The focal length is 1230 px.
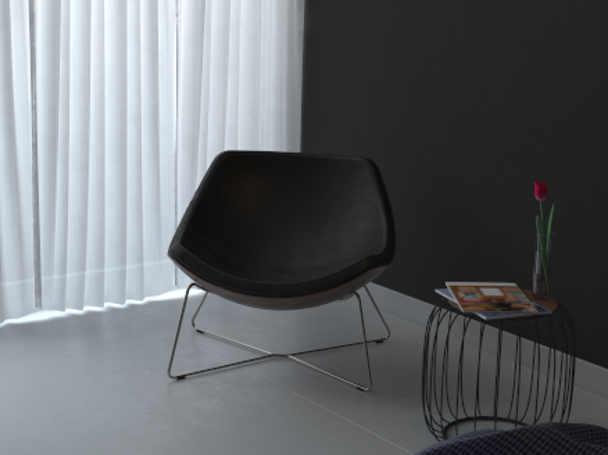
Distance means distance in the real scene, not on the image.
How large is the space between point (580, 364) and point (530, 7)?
1.23 m

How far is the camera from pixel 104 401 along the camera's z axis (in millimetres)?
3949

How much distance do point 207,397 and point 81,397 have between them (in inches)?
15.9

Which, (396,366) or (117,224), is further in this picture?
(117,224)

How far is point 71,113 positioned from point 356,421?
1.74 metres

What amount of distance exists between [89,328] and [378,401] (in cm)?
128

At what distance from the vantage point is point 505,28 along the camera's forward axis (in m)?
4.28

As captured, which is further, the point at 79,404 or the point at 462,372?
the point at 462,372

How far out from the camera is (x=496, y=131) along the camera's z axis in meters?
4.37

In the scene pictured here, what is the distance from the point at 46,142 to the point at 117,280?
649 mm

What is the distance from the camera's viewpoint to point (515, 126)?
430 centimetres

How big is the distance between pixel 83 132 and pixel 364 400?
1564 mm

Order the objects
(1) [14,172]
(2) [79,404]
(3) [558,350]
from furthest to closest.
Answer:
(1) [14,172], (3) [558,350], (2) [79,404]

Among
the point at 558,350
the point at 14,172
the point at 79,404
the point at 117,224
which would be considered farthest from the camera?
the point at 117,224

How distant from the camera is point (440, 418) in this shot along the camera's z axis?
357 centimetres

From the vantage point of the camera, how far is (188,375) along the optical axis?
165 inches

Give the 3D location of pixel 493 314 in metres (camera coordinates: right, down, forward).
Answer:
(0.54, 0.25, 3.46)

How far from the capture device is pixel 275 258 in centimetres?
447

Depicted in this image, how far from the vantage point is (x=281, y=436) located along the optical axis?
3.70m

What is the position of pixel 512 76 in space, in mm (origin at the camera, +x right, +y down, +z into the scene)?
(734, -529, 4281)

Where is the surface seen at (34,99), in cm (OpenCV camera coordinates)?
(-100, -48, 459)

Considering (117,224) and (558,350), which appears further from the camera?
(117,224)

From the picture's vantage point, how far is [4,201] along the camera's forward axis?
15.2 ft
